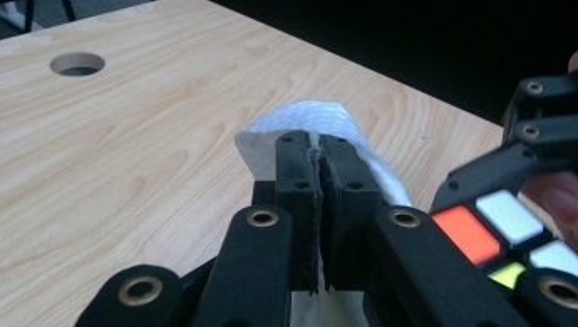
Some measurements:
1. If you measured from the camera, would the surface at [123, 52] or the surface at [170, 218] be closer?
surface at [170, 218]
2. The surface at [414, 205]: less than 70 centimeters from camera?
Yes.
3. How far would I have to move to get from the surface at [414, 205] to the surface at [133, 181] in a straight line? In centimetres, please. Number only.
21.8
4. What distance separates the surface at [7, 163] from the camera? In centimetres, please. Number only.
24.9
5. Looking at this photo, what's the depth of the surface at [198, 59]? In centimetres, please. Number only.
40.3
